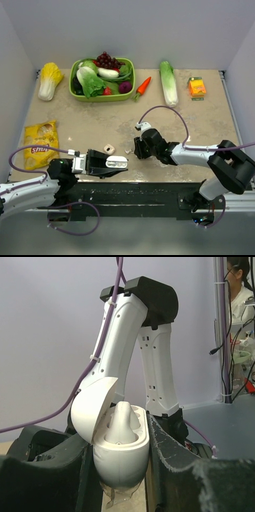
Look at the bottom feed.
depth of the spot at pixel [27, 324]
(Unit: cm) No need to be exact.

I'd estimate 73 centimeters.

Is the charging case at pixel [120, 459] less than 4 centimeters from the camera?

no

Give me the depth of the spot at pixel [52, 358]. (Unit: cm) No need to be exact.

Depth: 76 centimeters.

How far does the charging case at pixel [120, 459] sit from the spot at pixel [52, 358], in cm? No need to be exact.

Estimated: 74 centimeters.

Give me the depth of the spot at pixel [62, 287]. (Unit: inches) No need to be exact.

27 inches or so.

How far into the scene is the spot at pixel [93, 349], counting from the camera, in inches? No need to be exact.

I'd estimate 29 inches.

